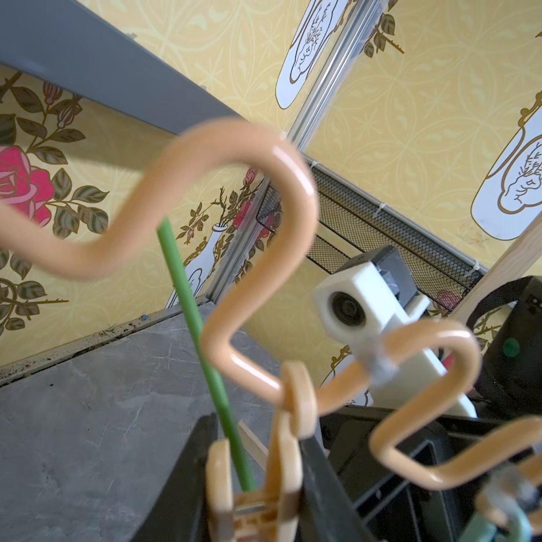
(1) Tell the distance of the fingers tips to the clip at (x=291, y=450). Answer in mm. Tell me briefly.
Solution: 26 millimeters from the fingertips.
